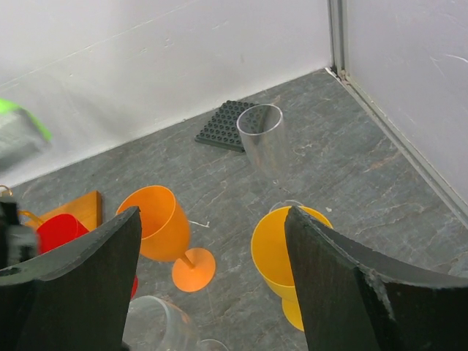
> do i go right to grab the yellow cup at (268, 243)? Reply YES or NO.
YES
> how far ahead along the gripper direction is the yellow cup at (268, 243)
0.075 m
